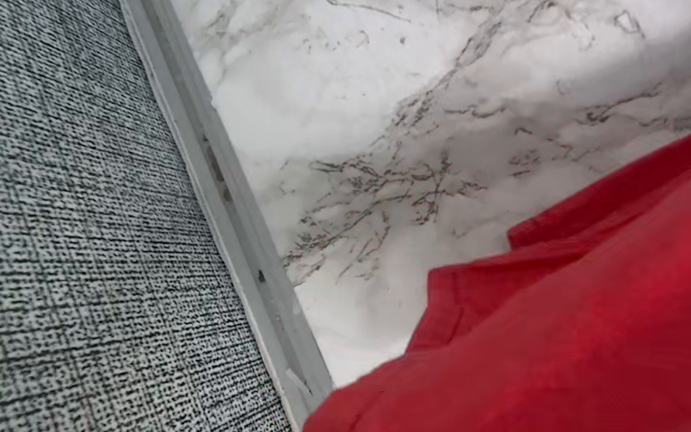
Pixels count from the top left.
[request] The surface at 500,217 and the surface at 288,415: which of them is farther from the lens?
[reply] the surface at 288,415
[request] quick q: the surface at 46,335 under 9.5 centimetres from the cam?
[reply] no
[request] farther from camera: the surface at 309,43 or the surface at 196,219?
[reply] the surface at 196,219
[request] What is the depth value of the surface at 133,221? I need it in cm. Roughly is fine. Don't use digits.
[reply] thirty-one centimetres
